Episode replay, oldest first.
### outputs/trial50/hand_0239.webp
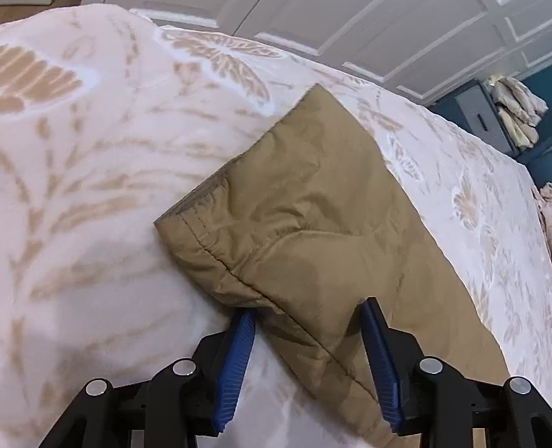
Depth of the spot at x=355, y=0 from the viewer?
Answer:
28.7 inches
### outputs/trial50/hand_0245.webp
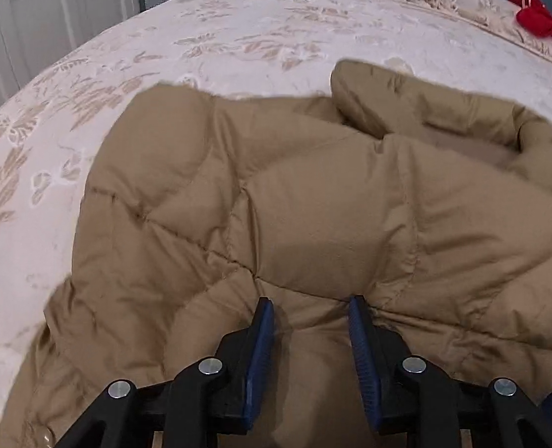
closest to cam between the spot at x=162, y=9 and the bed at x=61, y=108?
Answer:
the bed at x=61, y=108
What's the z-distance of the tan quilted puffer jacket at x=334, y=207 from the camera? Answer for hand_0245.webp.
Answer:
4.6 inches
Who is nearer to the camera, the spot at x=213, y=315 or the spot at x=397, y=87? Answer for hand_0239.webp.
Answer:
the spot at x=213, y=315
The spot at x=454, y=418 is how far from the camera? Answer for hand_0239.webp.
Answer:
2.0 inches
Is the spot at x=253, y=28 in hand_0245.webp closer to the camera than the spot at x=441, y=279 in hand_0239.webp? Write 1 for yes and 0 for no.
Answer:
0
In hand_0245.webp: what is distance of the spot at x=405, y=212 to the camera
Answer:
4.4 inches
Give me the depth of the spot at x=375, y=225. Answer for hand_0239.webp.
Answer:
5.8 inches
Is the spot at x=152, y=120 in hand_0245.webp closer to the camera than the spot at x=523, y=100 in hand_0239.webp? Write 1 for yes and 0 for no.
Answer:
1
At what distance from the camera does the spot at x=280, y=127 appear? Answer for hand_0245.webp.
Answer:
5.3 inches
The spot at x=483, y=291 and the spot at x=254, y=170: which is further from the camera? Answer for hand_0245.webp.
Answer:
the spot at x=254, y=170
